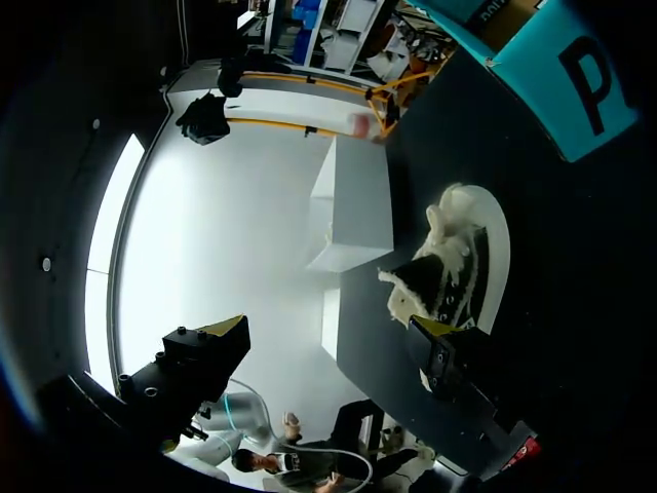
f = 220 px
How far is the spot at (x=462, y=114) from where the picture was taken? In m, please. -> Maybe 0.254 meters.
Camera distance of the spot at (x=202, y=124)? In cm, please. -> It's roughly 110.3 centimeters from the lens.
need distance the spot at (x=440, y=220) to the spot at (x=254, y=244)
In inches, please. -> That's roughly 62.5 inches.
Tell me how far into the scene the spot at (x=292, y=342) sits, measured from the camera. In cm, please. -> Around 154.4 centimeters.
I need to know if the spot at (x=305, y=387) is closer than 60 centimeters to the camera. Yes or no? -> no
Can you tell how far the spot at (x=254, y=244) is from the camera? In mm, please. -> 1622 millimeters from the camera.
